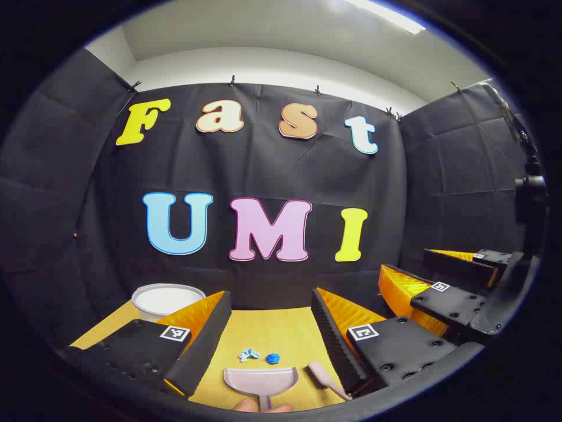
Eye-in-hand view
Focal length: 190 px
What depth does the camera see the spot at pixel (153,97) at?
around 68.9 centimetres
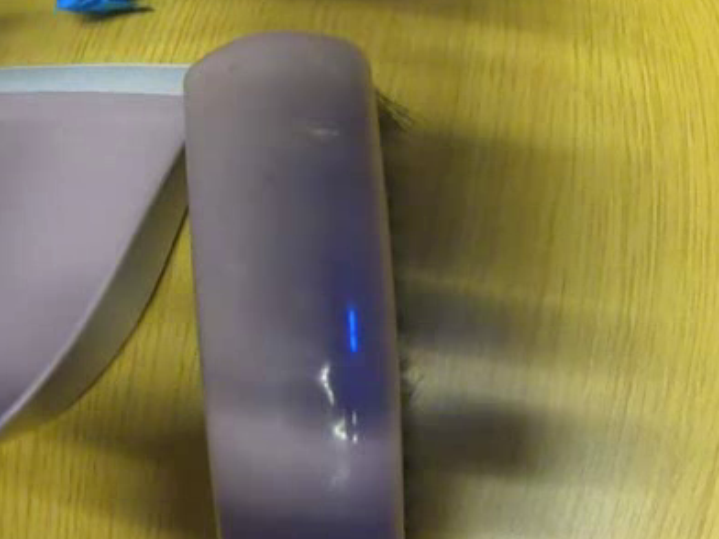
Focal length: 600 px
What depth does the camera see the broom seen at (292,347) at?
around 9.5 centimetres
